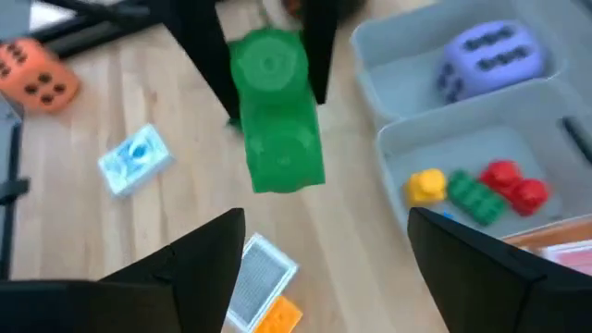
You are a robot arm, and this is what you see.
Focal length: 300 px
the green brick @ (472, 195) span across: 4 cm
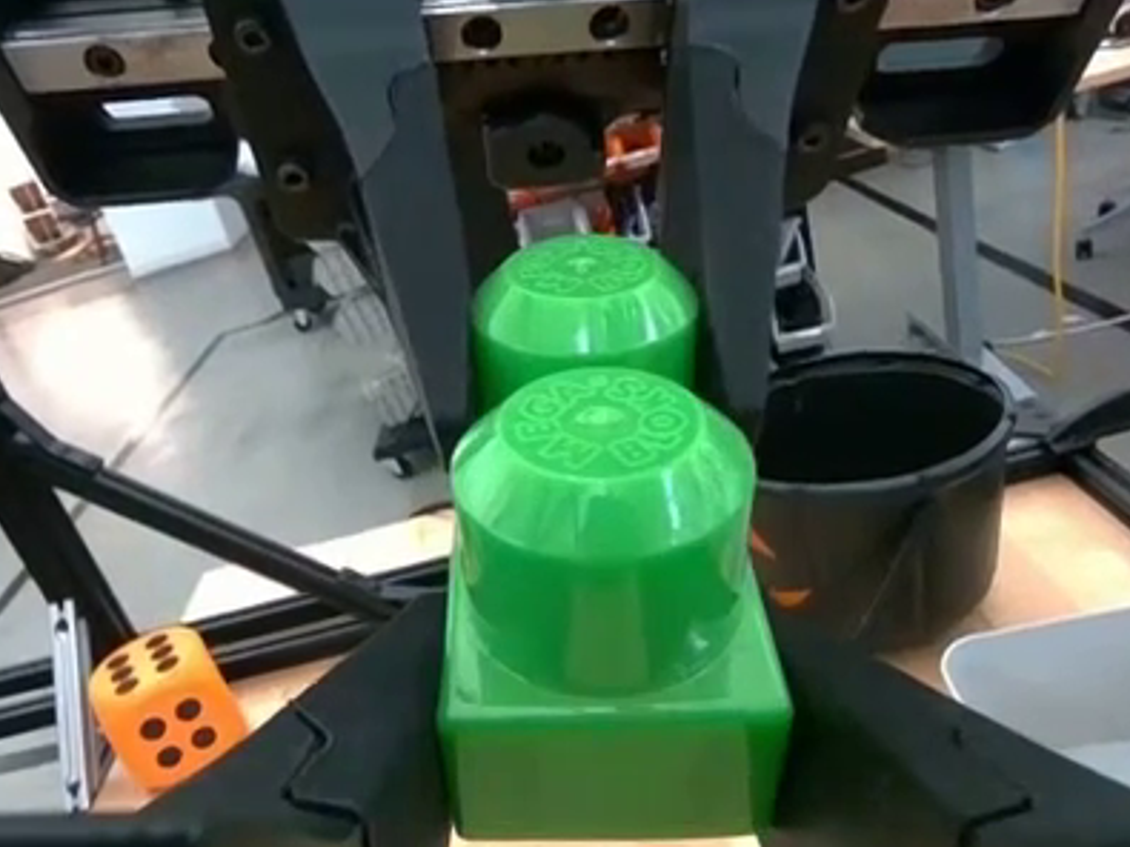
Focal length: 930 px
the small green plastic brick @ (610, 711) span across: 3 cm
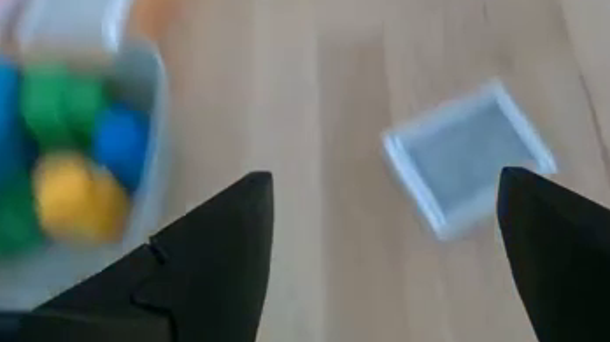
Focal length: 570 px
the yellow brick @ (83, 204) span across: 5 cm
